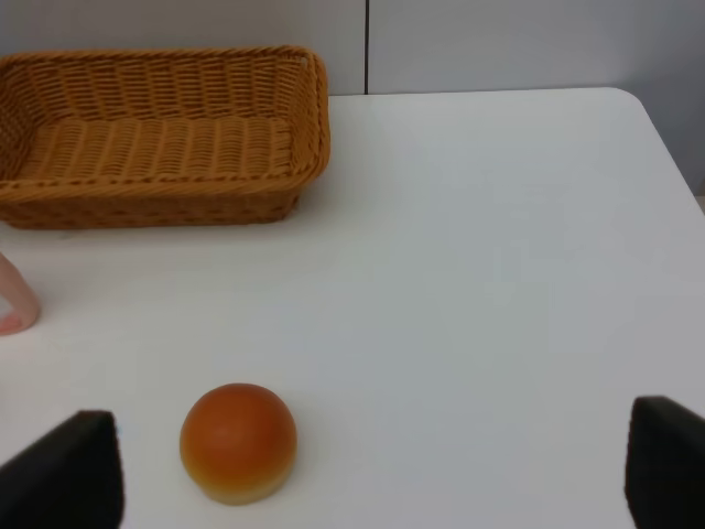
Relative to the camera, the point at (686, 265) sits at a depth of 0.504 meters.
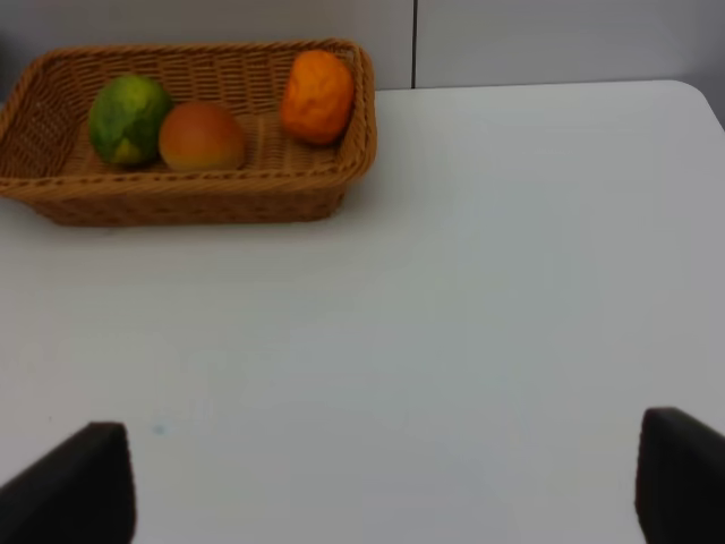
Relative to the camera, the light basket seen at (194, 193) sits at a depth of 0.488 meters.
